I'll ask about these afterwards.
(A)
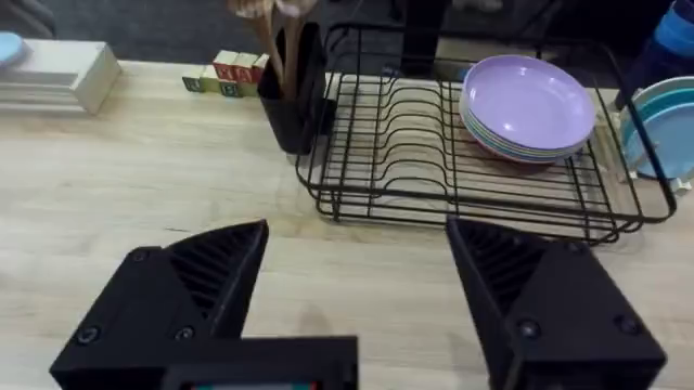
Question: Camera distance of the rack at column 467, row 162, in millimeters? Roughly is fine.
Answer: About 558 millimeters.

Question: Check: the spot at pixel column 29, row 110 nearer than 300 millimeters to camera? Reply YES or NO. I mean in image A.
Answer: NO.

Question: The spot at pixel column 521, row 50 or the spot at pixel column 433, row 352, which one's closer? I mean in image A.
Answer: The spot at pixel column 433, row 352.

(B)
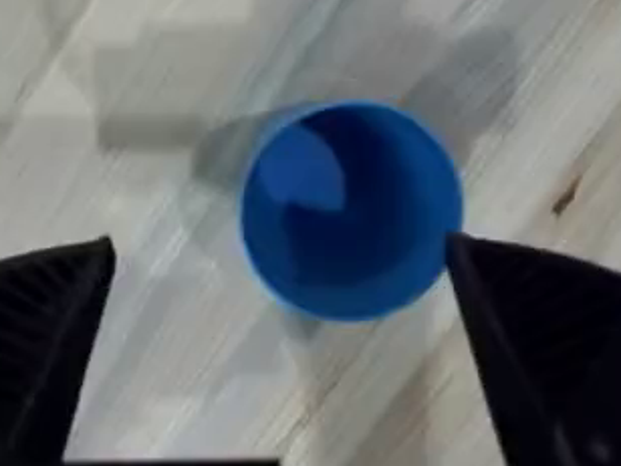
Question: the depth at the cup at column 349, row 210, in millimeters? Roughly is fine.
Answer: About 340 millimeters.

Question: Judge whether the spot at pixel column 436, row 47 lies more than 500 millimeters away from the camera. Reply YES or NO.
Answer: NO.

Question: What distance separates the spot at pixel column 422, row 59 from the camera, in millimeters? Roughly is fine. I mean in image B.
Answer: About 336 millimeters.

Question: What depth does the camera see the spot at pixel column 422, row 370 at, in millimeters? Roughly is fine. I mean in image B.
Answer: About 377 millimeters.

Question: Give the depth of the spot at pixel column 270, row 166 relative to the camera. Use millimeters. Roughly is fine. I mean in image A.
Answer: About 552 millimeters.

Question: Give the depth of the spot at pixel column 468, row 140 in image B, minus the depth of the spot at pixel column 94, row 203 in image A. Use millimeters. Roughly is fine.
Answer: -165 millimeters.

